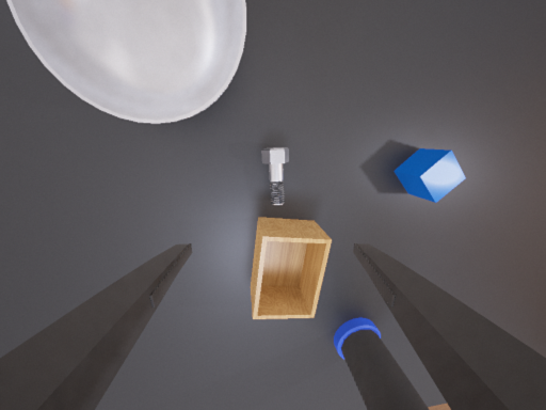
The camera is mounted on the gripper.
Operator: Checking: how far is the bowl located at column 138, row 51 from my camera right now?
A. 0.12 metres
B. 0.23 metres
Robot: B.
Operator: Checking: how far is the bin located at column 287, row 268 from my camera right now?
A. 0.21 metres
B. 0.34 metres
Robot: B.
Operator: Checking: how far is the bolt located at column 276, row 171 from my camera right now?
A. 0.13 metres
B. 0.27 metres
C. 0.06 metres
D. 0.03 metres
Robot: B.
Operator: Checking: how far is the cube located at column 430, row 173 from my camera right now?
A. 0.28 metres
B. 0.14 metres
Robot: A.
